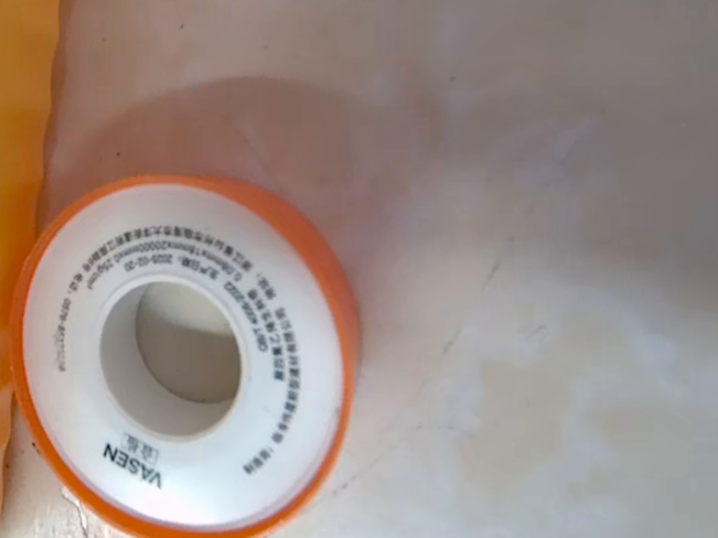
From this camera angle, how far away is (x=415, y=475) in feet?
0.565

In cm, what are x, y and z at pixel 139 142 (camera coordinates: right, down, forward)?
(-4.9, -2.8, 16.9)

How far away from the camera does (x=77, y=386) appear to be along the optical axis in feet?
0.502

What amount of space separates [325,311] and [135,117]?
63mm

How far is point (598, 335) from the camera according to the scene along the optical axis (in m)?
0.165

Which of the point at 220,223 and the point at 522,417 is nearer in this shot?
the point at 220,223

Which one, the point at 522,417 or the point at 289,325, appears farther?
the point at 522,417

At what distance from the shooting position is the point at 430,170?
16.4 cm

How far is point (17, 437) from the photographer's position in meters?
0.183

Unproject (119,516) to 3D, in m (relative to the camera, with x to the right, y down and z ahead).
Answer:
(-0.049, 0.050, 0.155)

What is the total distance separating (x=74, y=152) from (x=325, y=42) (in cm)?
6.3

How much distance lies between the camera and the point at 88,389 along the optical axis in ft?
0.502

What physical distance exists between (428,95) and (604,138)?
0.031m

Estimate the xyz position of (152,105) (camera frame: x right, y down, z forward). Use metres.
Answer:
(-0.046, -0.036, 0.167)

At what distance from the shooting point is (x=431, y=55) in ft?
0.529

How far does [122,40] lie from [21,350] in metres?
0.071

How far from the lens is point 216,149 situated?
0.167 m

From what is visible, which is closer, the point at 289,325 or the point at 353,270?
the point at 289,325

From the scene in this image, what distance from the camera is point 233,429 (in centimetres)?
15.0

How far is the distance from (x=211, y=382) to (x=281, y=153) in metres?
0.051
